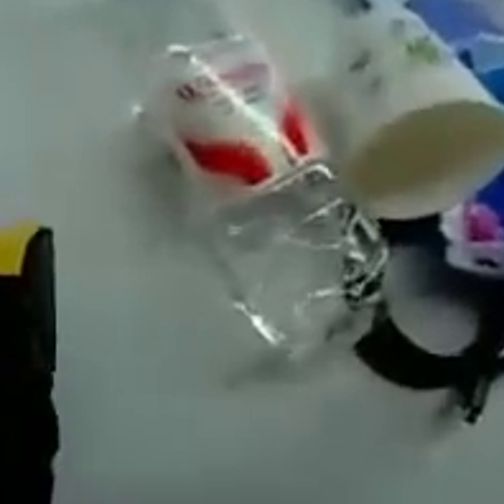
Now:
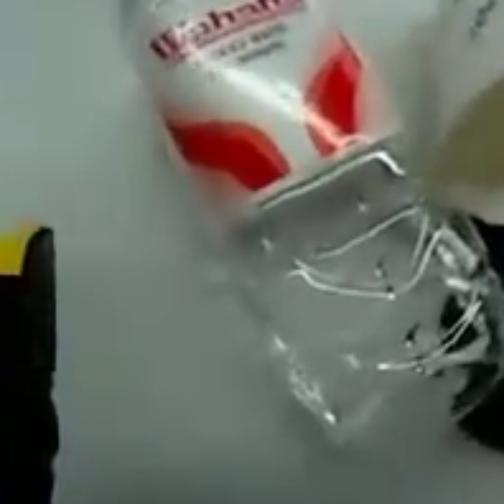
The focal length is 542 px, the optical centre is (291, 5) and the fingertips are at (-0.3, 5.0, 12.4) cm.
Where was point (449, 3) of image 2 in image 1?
[346, 69]
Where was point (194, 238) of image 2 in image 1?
[173, 225]
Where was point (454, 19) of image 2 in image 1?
[351, 81]
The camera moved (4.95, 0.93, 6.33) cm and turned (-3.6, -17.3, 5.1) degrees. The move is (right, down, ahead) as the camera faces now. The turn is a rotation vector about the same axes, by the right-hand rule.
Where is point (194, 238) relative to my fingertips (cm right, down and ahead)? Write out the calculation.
Match in image 1: (173, 225)
Lens distortion: large, but it mostly cancels out here
With the camera's turn undone = (173, 225) rotated by (3.6, 17.3, -5.1) degrees = (357, 185)
Parallax in x = 357 - 194 = 163 px
Pixels from centre = 357 - 291 = 66 px
Depth = (focal length * move right - pixels from centre * move ahead) / parallax = (542 * 4.95 - 66 * 6.33) / 163 = (2682.9 - 417.78) / 163 = 2265.12 / 163 = 13.9 cm
Right of the camera ≈ -2.7 cm
Down from the camera ≈ 6.4 cm
From the fingertips = (right, down, depth) - fingertips = (-2.7, 6.4, 13.9) - (-0.3, 5.0, 12.4) = (-2.4, 1.4, 1.5) cm
Is that point where the fingertips would close? maybe
